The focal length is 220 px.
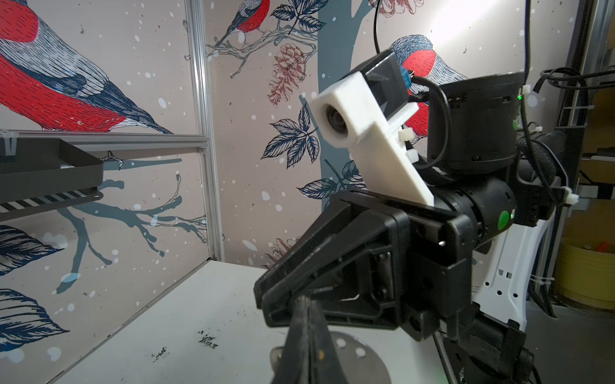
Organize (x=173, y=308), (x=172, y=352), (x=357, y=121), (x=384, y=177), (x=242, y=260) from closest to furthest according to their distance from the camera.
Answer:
(x=357, y=121)
(x=384, y=177)
(x=172, y=352)
(x=173, y=308)
(x=242, y=260)

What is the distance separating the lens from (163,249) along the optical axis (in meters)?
0.66

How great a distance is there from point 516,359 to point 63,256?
820 millimetres

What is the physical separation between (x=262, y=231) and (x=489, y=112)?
73.7 centimetres

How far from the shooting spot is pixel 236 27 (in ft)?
2.19

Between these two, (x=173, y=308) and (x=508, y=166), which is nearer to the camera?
(x=508, y=166)

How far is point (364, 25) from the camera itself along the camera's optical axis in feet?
1.86

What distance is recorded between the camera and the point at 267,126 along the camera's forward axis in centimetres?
70.2

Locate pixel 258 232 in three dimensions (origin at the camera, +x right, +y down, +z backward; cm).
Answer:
(-17.6, 15.5, -80.0)

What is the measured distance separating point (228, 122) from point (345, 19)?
0.46m

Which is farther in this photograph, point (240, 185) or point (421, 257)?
point (240, 185)

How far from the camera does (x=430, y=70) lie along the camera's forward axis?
552 mm

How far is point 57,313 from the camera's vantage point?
0.44m

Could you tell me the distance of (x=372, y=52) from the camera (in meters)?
0.57

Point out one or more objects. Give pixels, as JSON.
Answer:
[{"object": "plate", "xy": [364, 362]}]

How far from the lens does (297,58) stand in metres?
0.63

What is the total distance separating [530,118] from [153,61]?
997mm

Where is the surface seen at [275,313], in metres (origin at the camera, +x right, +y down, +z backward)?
(-0.016, 0.063, -0.115)
